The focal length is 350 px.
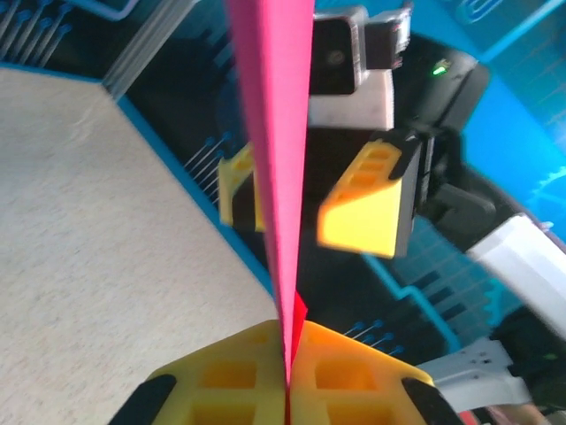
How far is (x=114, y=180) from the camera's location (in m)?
0.601

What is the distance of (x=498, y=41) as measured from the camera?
568mm

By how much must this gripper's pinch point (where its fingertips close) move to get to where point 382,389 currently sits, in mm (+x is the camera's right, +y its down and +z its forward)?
(16, -4, -35)

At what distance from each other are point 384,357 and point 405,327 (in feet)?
2.454

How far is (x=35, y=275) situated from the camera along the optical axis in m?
0.395

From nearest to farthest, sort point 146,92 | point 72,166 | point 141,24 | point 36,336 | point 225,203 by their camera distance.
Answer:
1. point 225,203
2. point 36,336
3. point 72,166
4. point 141,24
5. point 146,92

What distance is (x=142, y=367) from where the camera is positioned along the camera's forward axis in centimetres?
42.5

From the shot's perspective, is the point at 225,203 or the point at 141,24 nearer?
the point at 225,203

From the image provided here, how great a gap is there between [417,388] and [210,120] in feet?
2.583

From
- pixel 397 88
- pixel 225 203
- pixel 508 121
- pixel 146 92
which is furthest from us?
pixel 146 92

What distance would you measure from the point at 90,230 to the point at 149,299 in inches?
5.14

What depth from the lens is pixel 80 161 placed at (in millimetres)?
563

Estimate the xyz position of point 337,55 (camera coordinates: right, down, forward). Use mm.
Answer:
(29, -82, 180)

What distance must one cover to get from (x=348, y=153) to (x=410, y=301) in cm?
61.5

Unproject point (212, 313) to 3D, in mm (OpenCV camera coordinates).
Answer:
(-118, 171, 579)

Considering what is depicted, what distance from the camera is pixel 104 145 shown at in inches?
25.15

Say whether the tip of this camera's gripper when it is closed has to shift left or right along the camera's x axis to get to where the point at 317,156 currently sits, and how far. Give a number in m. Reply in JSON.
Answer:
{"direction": "right", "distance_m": 0.019}

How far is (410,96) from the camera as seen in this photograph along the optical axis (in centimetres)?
24.1

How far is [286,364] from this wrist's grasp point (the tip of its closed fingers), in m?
0.034

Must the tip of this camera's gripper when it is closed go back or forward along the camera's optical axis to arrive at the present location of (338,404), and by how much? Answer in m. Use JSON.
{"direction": "back", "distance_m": 0.037}

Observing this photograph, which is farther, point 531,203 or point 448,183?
point 531,203

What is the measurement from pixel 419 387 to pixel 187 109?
0.819 meters

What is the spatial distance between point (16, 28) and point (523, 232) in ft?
2.510

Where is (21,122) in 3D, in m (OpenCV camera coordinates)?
(-0.400, -0.137, 0.522)

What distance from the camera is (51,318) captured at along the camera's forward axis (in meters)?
0.380

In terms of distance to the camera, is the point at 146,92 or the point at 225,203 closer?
the point at 225,203

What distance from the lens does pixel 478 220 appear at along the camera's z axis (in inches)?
10.25
